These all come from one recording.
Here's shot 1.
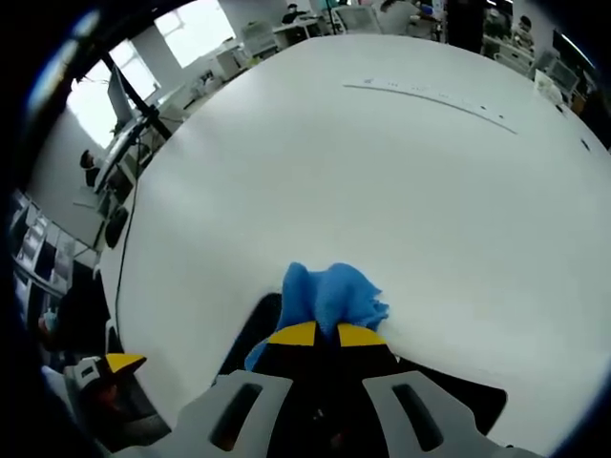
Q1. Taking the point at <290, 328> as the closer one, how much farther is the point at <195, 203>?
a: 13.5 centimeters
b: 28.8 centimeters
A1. a

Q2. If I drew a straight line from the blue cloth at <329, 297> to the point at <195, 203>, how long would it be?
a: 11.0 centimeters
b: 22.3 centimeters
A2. b

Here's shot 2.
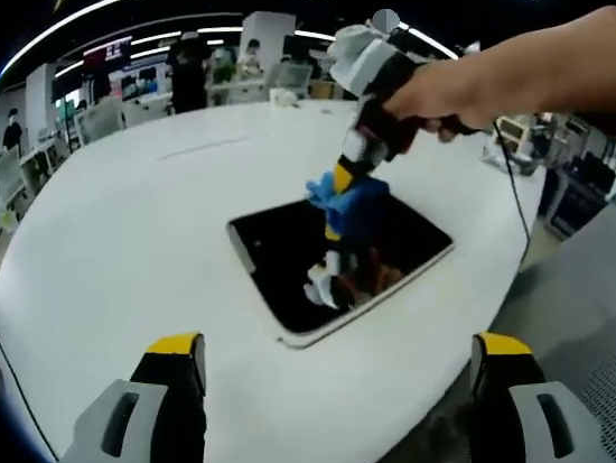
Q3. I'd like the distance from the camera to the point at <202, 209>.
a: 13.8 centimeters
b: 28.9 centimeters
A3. b

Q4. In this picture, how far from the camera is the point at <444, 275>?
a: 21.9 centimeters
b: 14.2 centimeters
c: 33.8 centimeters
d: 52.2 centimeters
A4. a

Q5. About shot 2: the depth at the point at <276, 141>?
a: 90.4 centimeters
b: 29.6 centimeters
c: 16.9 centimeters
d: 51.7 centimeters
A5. d

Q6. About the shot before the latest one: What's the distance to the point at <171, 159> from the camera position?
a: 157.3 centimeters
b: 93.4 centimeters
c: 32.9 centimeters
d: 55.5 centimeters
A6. c

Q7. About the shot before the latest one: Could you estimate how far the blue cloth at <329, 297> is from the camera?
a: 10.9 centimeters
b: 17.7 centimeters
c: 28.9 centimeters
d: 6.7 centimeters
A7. a

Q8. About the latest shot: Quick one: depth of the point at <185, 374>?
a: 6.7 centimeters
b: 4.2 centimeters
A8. a

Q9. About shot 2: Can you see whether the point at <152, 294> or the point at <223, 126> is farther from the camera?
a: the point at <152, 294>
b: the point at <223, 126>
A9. b

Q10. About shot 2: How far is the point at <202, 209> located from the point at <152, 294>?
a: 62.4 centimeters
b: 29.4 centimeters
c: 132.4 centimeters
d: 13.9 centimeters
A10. d

